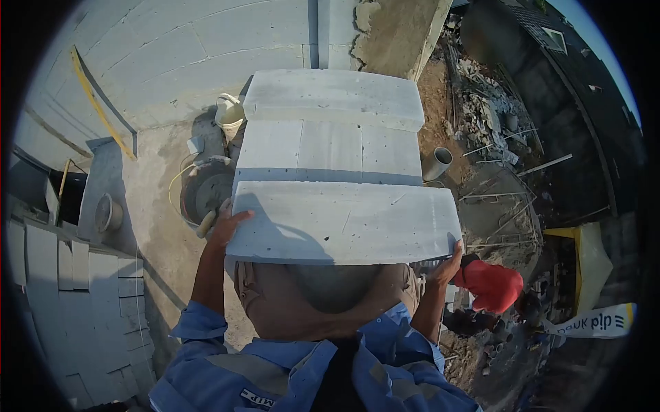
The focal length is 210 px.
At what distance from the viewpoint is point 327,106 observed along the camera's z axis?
589 mm

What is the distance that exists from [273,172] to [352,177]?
9.48 inches

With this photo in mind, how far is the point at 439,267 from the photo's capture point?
1.539 ft

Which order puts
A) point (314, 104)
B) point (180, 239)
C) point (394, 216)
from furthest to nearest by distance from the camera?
point (180, 239), point (314, 104), point (394, 216)

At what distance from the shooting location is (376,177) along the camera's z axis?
2.023 feet

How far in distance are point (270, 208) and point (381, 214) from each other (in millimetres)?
265

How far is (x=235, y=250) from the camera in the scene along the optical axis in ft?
1.45

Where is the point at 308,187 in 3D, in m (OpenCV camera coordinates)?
(-0.051, -0.056, 0.520)

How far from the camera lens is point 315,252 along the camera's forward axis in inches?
17.87

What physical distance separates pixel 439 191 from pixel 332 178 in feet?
1.02

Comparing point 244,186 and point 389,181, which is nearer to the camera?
point 244,186

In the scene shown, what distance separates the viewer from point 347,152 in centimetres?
63.8

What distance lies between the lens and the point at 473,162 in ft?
13.46

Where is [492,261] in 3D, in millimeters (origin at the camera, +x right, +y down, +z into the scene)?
(3402, 1058, 3304)

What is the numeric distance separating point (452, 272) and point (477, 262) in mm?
1144

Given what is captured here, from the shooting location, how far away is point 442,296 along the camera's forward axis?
1.443ft

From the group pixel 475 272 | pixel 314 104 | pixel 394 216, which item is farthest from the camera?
pixel 475 272

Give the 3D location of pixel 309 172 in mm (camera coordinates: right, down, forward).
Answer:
(-58, -112, 621)

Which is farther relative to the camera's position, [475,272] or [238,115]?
[475,272]

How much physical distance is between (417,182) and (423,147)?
14.336 ft

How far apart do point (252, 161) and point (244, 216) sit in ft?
0.83

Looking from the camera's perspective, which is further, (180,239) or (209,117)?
(209,117)

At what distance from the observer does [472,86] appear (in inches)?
170.63
